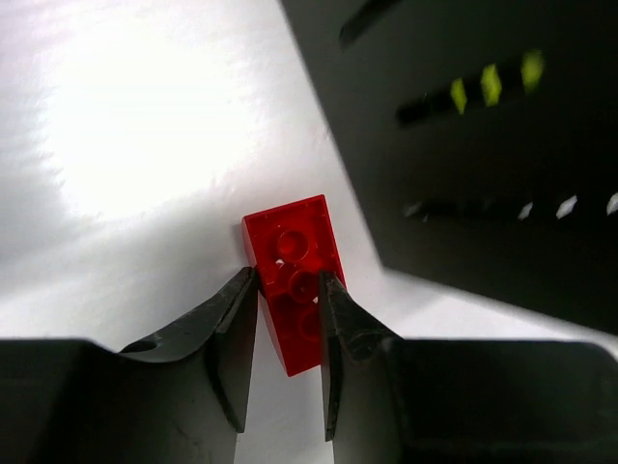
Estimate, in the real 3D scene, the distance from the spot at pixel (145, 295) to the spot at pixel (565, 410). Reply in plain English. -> Just about 141 mm.
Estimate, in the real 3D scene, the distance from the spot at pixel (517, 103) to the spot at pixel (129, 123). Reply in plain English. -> Just about 125 mm.
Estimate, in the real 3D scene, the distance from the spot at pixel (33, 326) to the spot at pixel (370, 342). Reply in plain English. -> Just about 124 mm.
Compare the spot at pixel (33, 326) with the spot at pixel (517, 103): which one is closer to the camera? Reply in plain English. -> I'd say the spot at pixel (517, 103).
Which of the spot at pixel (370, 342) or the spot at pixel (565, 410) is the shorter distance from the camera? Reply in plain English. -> The spot at pixel (565, 410) sits closer.
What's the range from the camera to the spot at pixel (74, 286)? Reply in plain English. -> Its depth is about 137 mm.
